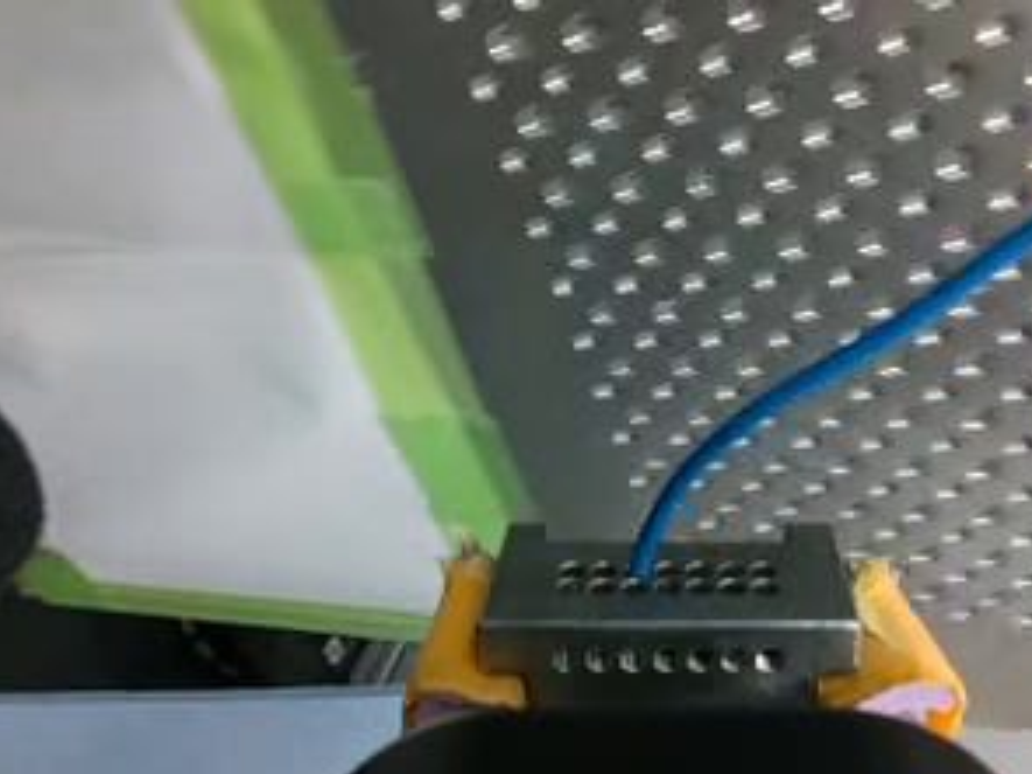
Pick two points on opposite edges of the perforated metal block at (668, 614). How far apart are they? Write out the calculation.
True span: about 4.1 cm
Edge pixels: (484, 614), (855, 614)
Apparent span = 855 - 484 = 371 px
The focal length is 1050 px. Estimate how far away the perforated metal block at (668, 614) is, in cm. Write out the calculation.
Distance = focal length * true span / apparent span = 1050 * 4.1 / 371 = 11.6 cm
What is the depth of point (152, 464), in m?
0.448
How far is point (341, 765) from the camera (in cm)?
50.4
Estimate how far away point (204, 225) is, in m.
0.330
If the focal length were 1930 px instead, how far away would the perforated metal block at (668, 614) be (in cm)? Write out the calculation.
Distance = focal length * true span / apparent span = 1930 * 4.1 / 371 = 21.3 cm
